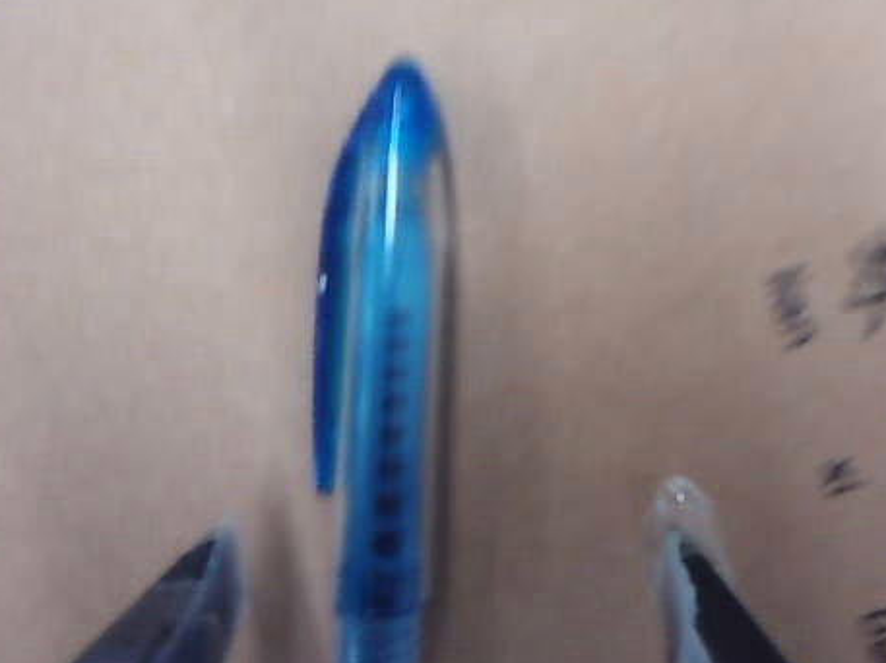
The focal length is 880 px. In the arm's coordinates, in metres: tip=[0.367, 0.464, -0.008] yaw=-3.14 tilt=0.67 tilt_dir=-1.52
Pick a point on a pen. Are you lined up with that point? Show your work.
Pen: pixel (388, 206)
Spot straight below the gripper: (455, 498)
Error right in the picture: about -0.009 m
Error up in the picture: about 0.038 m
Picture right, in the arm's axes = (cos(yaw), sin(yaw)) = (cos(-3.14), sin(-3.14)) = (-1.000, -0.002)
Picture up, in the arm's axes = (-sin(yaw), cos(yaw)) = (0.002, -1.000)
Move = error right * picture right + error up * picture up = -0.009 * (-1.000, -0.002) + 0.038 * (0.002, -1.000) = (0.009, -0.038) m
New position = tip + move = (0.367, 0.464) + (0.009, -0.038) = (0.376, 0.426) m
Distance to move = sqrt(0.009^2 + (-0.038)^2) = 0.039 m
Lined up (within 0.02 m)? 0.039 >= 0.02, so no
